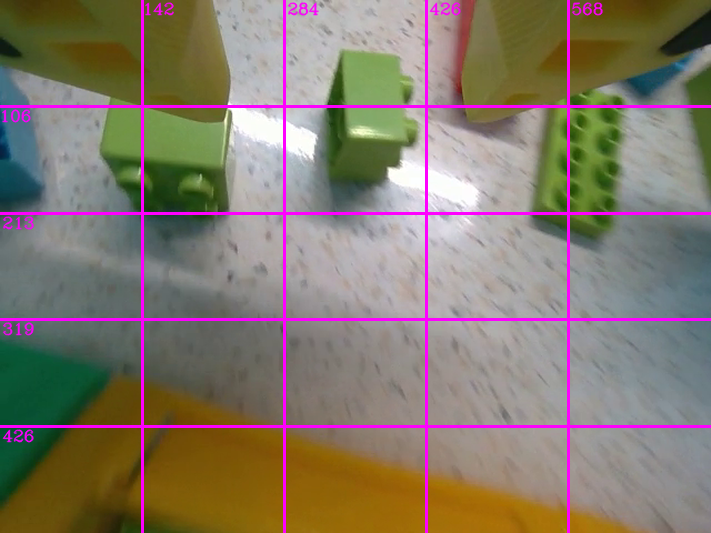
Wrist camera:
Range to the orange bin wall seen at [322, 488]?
roughly 9.7 cm
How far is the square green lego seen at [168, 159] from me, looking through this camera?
roughly 11.4 cm
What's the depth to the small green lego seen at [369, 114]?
roughly 13.1 cm
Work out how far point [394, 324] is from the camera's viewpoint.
roughly 15.0 cm
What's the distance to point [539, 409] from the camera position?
roughly 15.4 cm
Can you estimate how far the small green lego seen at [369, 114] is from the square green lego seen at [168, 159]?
roughly 5.9 cm
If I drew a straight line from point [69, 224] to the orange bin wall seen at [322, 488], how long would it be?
roughly 10.9 cm
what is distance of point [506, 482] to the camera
roughly 14.5 cm
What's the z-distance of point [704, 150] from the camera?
roughly 20.1 cm
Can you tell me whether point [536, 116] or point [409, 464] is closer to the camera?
point [409, 464]
